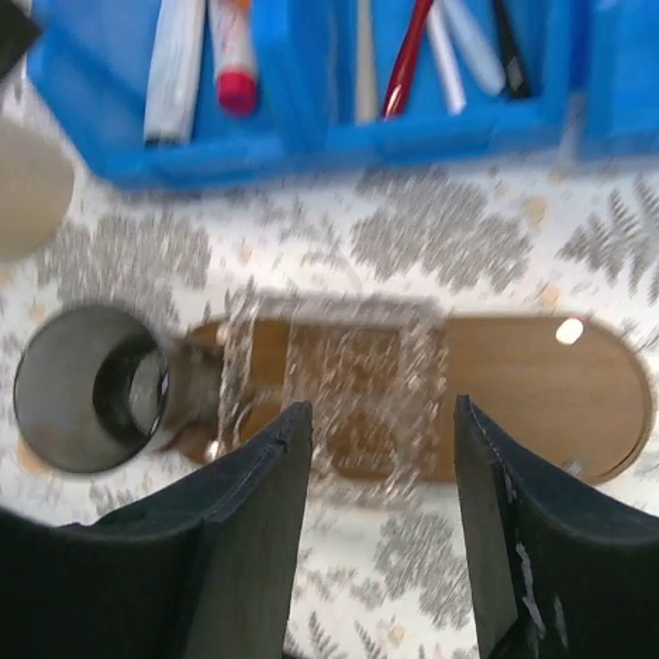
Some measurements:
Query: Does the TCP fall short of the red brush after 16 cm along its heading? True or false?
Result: true
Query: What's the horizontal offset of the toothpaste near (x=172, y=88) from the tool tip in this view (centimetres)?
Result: Probably 15.6 cm left.
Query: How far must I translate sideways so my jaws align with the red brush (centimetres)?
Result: About 1.3 cm right.
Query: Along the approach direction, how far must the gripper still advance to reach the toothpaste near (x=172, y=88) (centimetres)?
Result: Something like 31.4 cm.
